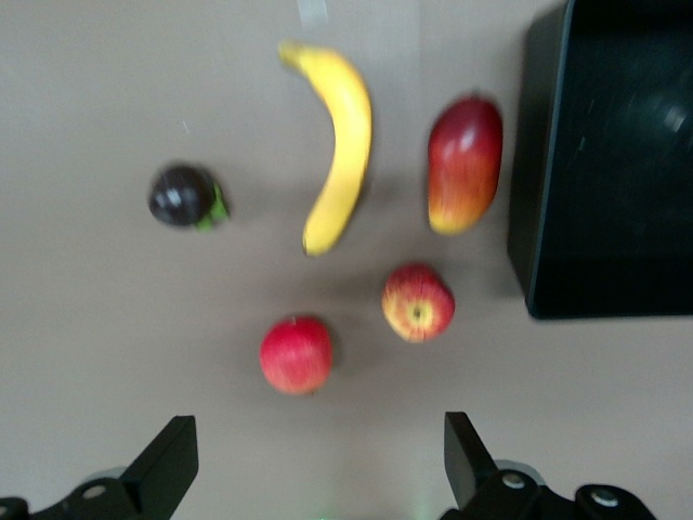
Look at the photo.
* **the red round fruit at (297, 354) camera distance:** 0.419 metres
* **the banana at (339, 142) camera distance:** 0.367 metres
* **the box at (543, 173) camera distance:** 0.300 metres
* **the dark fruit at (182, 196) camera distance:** 0.377 metres
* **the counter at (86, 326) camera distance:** 0.498 metres
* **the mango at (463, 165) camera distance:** 0.346 metres
